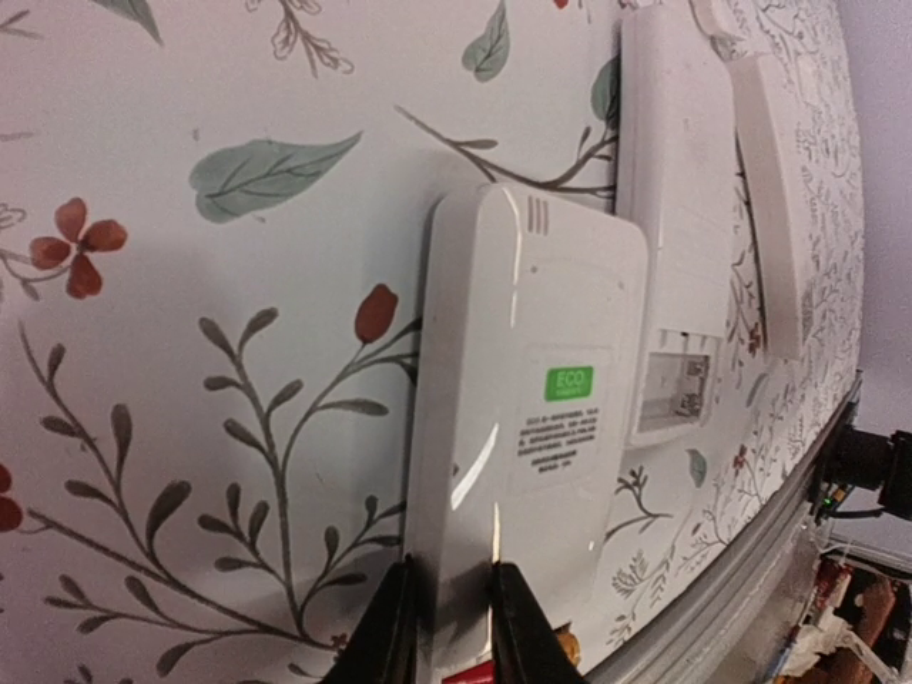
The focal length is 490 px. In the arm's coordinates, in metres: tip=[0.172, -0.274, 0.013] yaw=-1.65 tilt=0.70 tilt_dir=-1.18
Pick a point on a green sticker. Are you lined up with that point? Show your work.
Green sticker: at (567, 384)
Where the gripper would land, going straight down: (423, 557)
Gap right in the picture ≈ 0.025 m
Gap up in the picture ≈ 0.041 m
Picture right, in the arm's axes = (cos(yaw), sin(yaw)) = (cos(-1.65), sin(-1.65)) = (-0.079, -0.997)
Picture up, in the arm's axes = (-sin(yaw), cos(yaw)) = (0.997, -0.079)
Move = gap right · picture right + gap up · picture up = 0.025 · (-0.079, -0.997) + 0.041 · (0.997, -0.079) = (0.039, -0.028) m
Goal = tip + move = (0.172, -0.274) + (0.039, -0.028) = (0.211, -0.302) m
Length of the move = √(0.039² + (-0.028)²) = 0.048 m
Lined up (within 0.02 m)? 0.048 ≥ 0.02, so no
